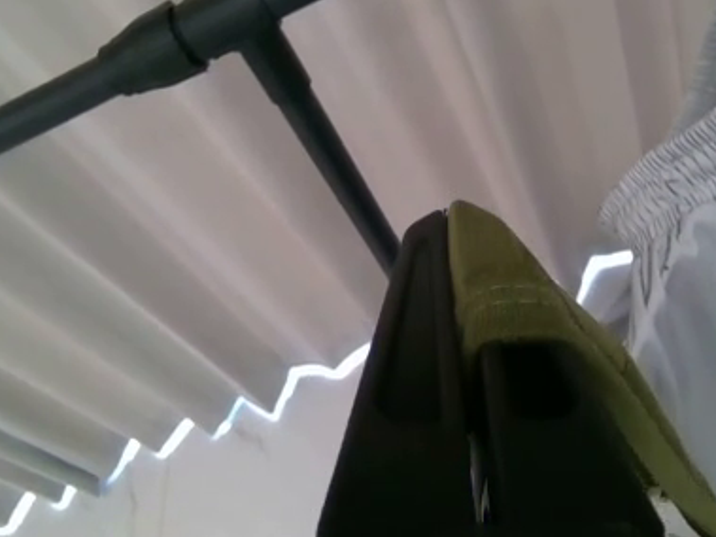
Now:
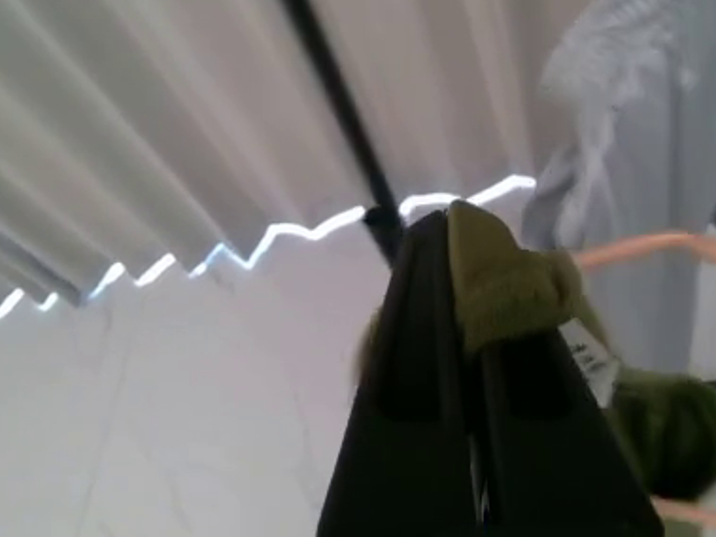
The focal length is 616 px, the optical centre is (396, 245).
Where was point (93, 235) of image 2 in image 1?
[104, 415]
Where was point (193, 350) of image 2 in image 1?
[231, 524]
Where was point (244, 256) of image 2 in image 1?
[268, 407]
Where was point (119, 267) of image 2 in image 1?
[135, 443]
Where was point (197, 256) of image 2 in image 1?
[217, 415]
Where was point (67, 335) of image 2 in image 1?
[90, 531]
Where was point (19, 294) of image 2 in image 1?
[31, 497]
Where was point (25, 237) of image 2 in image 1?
[33, 432]
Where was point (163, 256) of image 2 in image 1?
[181, 422]
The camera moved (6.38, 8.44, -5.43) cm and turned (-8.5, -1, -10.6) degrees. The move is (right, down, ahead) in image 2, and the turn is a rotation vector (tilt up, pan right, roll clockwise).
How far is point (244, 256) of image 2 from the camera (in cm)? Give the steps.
Match in image 1: (268, 407)
Lens distortion: small
Corrected for the turn = (268, 407) rotated by (8.5, 1, 10.6) degrees = (264, 288)
Parallax in y = 288 - 256 = 32 px
Pixels from centre = 288 - 245 = 43 px
Depth = (focal length * move down - pixels from centre * move ahead) / parallax = (616 * 8.44 - 43 * (-5.43)) / 32 = (5199.04 - (-233.49)) / 32 = 5432.53 / 32 = 169.8 cm
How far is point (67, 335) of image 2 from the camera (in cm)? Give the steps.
Match in image 1: (90, 531)
Lens distortion: small
Corrected for the turn = (90, 531) rotated by (8.5, 1, 10.6) degrees = (81, 370)
Parallax in y = 370 - 335 = 35 px
Pixels from centre = 370 - 245 = 125 px
Depth = (focal length * move down - pixels from centre * move ahead) / parallax = (616 * 8.44 - 125 * (-5.43)) / 35 = (5199.04 - (-678.75)) / 35 = 5877.79 / 35 = 167.9 cm
